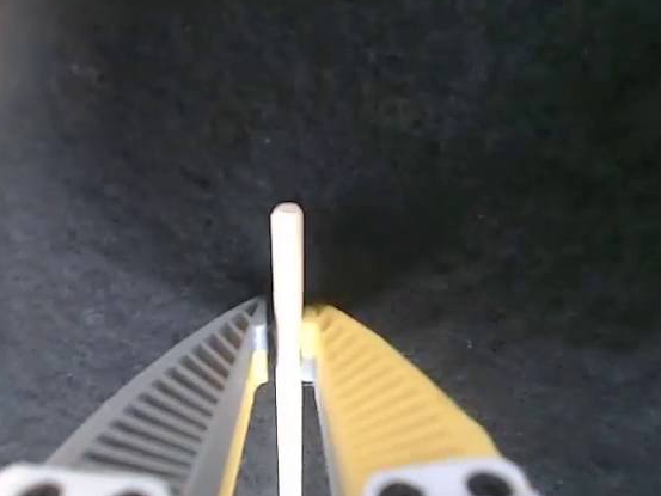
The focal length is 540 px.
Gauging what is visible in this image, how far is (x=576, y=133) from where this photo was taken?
0.102 metres

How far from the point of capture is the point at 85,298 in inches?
4.44

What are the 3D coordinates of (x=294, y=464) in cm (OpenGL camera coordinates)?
(-1.0, -5.7, -14.5)

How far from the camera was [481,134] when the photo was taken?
0.100 meters

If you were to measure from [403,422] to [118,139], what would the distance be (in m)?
0.070

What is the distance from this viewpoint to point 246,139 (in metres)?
0.097

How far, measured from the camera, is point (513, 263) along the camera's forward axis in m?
0.116

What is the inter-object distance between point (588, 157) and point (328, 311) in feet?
0.194

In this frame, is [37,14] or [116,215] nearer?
[37,14]

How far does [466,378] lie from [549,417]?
0.026m

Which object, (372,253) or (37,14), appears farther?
(372,253)

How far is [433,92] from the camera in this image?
9.6 centimetres

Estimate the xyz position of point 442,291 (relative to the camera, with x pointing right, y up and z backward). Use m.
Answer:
(0.024, -0.009, -0.119)

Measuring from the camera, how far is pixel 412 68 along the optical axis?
9.3 cm

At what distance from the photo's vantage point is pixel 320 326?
0.376 feet

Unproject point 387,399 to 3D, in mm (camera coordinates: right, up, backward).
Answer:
(10, -26, -96)

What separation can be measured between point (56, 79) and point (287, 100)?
3.9 centimetres

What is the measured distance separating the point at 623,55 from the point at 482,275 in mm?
48

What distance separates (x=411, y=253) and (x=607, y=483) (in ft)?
0.320

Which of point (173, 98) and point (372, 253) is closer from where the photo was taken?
point (173, 98)

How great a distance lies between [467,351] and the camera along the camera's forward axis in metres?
0.129
